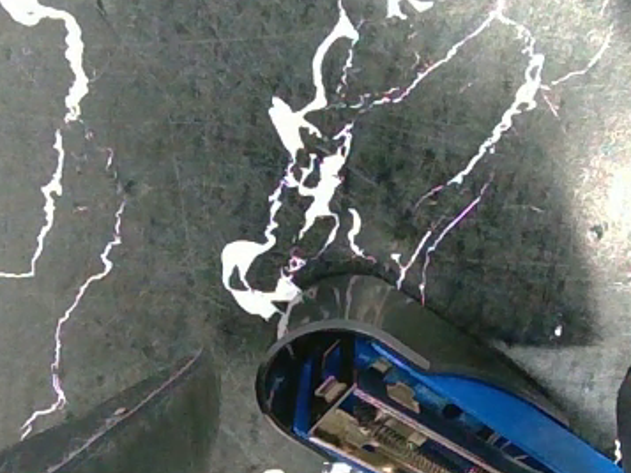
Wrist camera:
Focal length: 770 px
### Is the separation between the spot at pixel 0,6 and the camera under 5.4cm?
no

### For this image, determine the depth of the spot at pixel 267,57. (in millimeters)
Roughly 133mm.

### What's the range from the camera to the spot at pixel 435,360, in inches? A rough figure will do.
About 5in from the camera.

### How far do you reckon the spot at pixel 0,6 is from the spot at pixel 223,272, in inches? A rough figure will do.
roughly 2in

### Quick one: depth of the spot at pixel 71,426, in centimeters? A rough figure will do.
It's 11cm away.

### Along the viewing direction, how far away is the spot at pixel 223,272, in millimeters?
The camera is 151mm from the spot at pixel 223,272.

